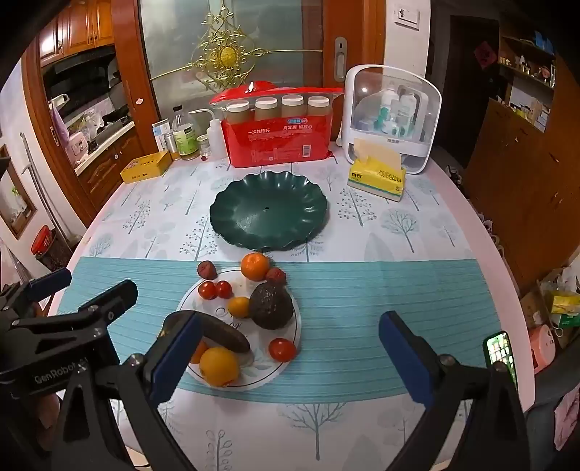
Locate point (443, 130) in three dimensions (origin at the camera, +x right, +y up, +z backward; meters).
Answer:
(2.049, 1.597, -2.119)

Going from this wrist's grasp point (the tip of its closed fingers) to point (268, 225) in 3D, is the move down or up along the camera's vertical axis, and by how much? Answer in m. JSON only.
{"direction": "up", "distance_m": 0.083}

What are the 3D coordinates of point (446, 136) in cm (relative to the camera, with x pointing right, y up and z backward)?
(206.2, 149.9, -211.4)

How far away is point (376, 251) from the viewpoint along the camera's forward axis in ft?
1.266

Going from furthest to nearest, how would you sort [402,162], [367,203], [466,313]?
1. [402,162]
2. [367,203]
3. [466,313]

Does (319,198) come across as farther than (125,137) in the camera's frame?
No

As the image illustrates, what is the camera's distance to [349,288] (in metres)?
0.341

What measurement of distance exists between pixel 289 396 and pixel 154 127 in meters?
0.876

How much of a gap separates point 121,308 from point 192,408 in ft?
0.725

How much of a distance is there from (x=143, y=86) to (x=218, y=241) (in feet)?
2.237

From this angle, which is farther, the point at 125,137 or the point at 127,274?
the point at 125,137

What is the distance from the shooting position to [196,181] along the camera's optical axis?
0.558 m

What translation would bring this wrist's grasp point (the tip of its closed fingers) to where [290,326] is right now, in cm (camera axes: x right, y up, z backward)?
(-0.2, -7.5, -17.7)

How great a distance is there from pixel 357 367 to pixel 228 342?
0.179 m

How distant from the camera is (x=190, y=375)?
256 millimetres

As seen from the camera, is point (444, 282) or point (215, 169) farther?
point (215, 169)

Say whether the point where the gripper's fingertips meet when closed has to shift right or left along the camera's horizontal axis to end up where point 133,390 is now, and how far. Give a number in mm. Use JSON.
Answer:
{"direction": "left", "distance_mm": 54}

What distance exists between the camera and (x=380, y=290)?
1.104 feet

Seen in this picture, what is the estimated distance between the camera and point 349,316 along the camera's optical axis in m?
0.312

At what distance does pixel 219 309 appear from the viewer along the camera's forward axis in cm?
32.5

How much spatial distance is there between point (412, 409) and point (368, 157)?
0.502m

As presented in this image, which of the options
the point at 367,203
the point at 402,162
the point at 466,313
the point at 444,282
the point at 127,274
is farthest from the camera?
the point at 402,162

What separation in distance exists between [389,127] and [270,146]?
320 millimetres

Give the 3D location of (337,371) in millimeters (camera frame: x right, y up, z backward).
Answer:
(62, -165, -262)

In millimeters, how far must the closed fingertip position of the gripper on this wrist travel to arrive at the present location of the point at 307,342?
188

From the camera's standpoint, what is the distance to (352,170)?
0.481m

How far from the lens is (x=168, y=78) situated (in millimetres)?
502
